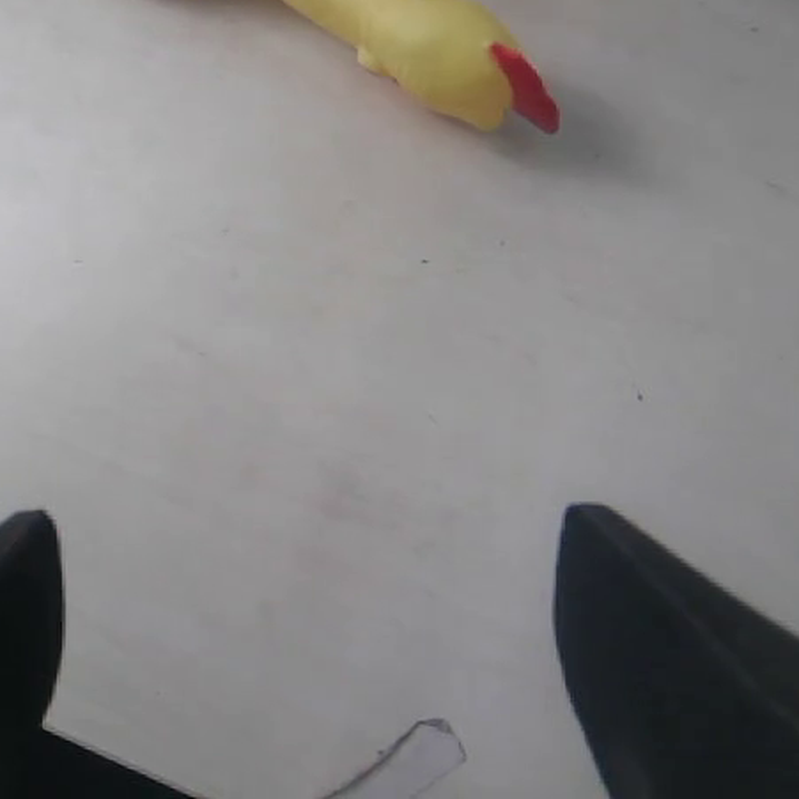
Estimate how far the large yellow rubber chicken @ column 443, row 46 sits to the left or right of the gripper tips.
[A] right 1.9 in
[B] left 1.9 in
[A] right 1.9 in
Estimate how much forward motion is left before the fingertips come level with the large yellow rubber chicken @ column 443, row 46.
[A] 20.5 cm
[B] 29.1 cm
[A] 20.5 cm
